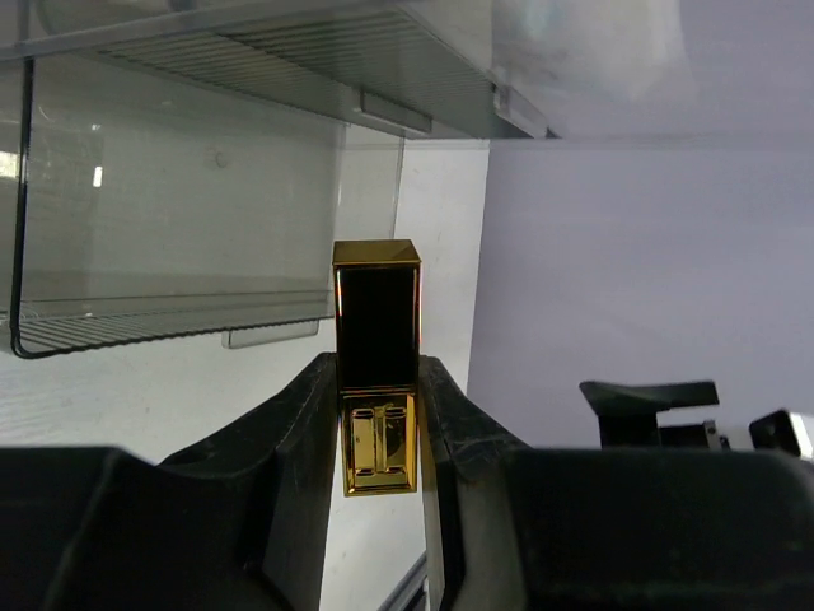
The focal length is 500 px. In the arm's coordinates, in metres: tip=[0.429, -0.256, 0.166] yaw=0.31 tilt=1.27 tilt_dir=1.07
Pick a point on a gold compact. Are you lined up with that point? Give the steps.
Gold compact: at (377, 274)
Spot straight below the gripper: (77, 328)
Error right in the picture ≈ -0.015 m, after correcting for the viewing angle (in raw pixels, the point is right of the landing spot)
Error up in the picture ≈ 0.029 m
Picture right, in the arm's axes = (cos(yaw), sin(yaw)) = (cos(0.31), sin(0.31)) = (0.952, 0.305)
Picture up, in the arm's axes = (-sin(yaw), cos(yaw)) = (-0.305, 0.952)
Move = error right · picture right + error up · picture up = -0.015 · (0.952, 0.305) + 0.029 · (-0.305, 0.952) = (-0.023, 0.023) m
Target = tip + move = (0.429, -0.256) + (-0.023, 0.023) = (0.406, -0.233) m
Distance to move = √((-0.023)² + 0.023²) = 0.033 m
Lined up (within 0.02 m)? 0.033 ≥ 0.02, so no
